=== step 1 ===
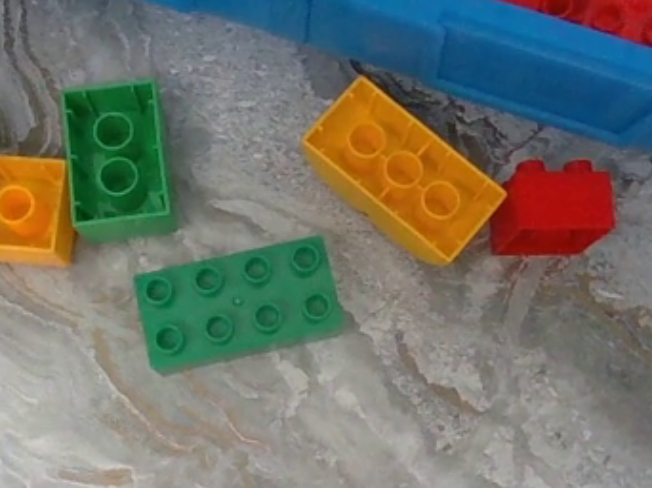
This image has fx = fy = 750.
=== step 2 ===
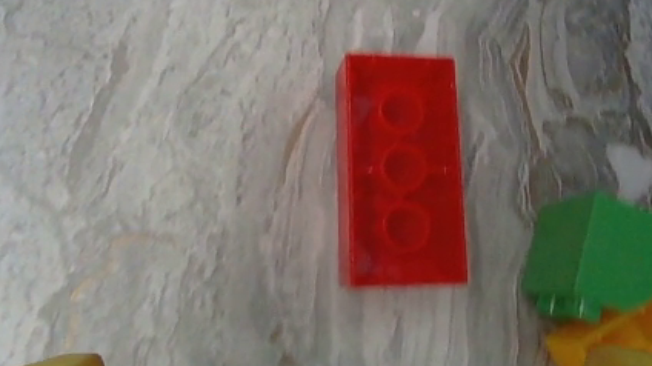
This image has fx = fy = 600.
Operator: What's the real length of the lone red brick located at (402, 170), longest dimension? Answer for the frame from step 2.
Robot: Probably 0.063 m.
